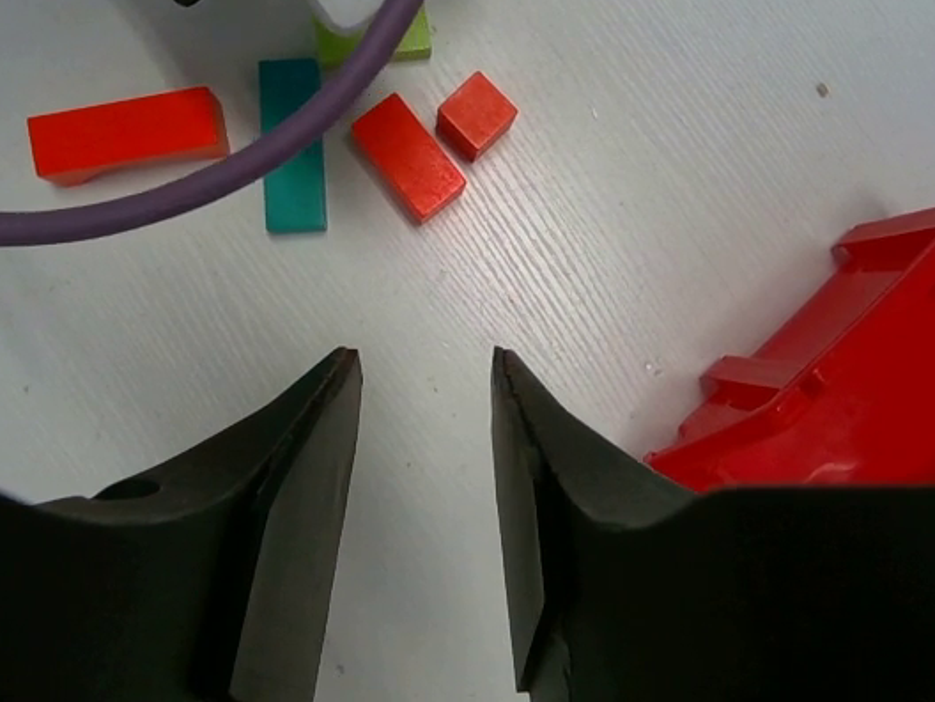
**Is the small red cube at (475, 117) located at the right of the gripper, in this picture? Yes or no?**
yes

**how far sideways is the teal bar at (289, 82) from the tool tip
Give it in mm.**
left 67mm

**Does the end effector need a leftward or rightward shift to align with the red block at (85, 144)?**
left

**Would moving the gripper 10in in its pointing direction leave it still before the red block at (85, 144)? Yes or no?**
no

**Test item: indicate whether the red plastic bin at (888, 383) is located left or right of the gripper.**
right

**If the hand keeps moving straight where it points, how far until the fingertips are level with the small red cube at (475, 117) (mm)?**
about 161mm

